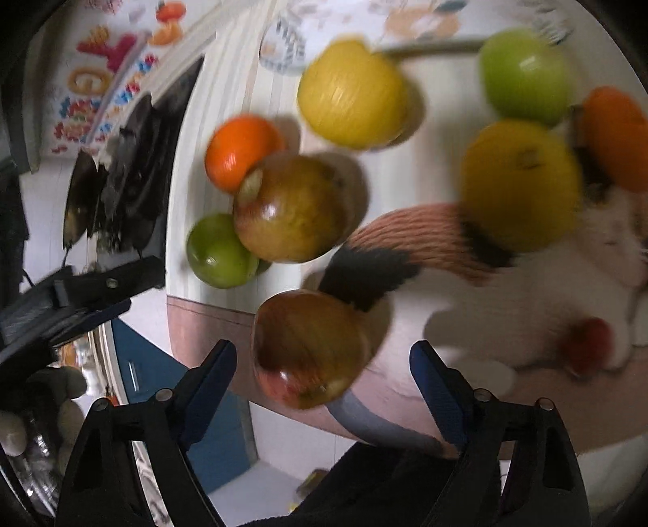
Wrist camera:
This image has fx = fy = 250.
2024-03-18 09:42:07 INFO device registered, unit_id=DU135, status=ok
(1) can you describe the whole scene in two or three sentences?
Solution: round yellow, orange, green and reddish-brown fruits are spread over a pale surface printed with a cartoon-like picture. two dark gripper fingers reach in from the bottom edge. off to the left there's a colorful printed sheet, some dark objects and a blue cabinet-like panel.
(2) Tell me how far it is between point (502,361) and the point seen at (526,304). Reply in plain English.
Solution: Straight line: 3.2 cm.
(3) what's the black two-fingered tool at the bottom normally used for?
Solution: gripping and picking things up
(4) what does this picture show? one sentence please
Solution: a black two-fingered gripper is held over a round-edged table with a cartoon-style print and several pieces of fruit or fruit-like items on it.
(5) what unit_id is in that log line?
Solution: DU135
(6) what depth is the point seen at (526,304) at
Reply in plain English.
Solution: Approximately 9.6 cm.
